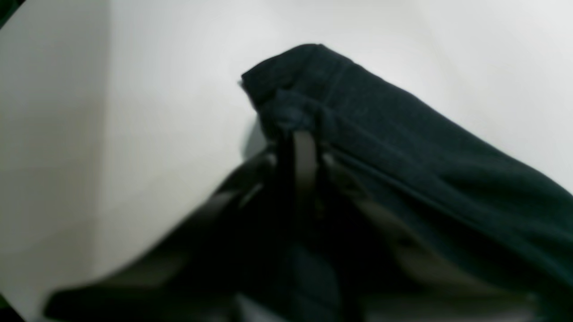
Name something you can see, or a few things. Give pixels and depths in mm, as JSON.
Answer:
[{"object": "cloth", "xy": [403, 147], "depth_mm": 134}]

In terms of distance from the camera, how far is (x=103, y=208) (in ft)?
0.374

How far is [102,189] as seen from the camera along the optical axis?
0.116 metres

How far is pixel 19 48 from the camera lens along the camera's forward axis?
0.129 m

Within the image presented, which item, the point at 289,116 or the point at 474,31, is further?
the point at 474,31

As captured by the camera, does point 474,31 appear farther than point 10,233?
Yes

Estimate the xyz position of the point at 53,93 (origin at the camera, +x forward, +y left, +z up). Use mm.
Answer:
(125, 124, 37)

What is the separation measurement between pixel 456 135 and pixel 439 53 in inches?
2.46

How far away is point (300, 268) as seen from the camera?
110 millimetres

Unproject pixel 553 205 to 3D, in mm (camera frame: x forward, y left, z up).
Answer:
(134, -147, -23)

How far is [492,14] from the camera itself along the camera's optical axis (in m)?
0.179

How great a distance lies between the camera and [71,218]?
11.1 cm

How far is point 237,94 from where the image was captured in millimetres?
137

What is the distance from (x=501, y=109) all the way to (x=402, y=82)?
6.9 cm

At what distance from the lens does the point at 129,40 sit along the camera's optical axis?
138mm

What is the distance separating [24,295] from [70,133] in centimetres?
7.5

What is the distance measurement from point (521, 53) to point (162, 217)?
0.257 metres
